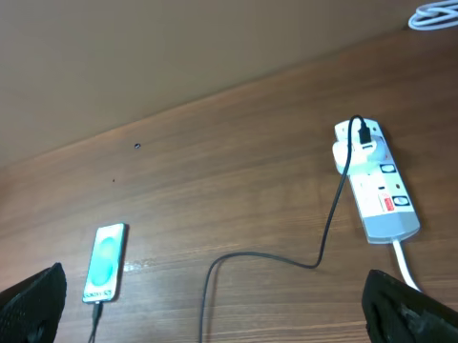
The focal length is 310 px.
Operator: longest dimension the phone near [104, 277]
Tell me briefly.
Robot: At its longest, the phone near [104, 277] measures roughly 13.8 centimetres.
